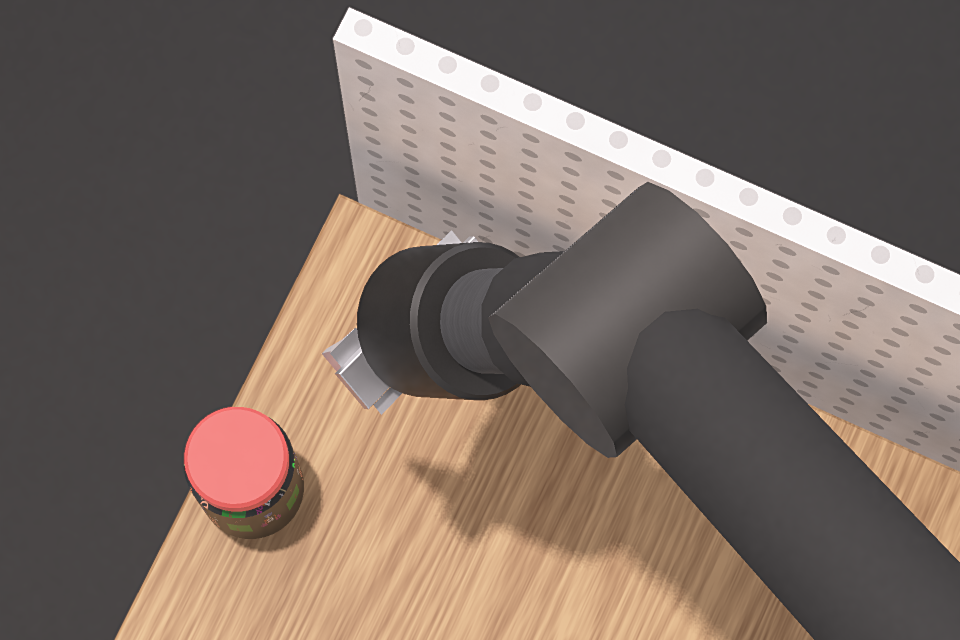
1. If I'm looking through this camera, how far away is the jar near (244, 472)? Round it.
About 1.2 metres.
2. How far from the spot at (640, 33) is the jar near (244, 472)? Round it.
About 1.0 metres.
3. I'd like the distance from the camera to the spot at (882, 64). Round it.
About 2.1 metres.
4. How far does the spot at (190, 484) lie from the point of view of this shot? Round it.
About 1.2 metres.
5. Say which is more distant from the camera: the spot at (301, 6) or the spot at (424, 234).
The spot at (301, 6).
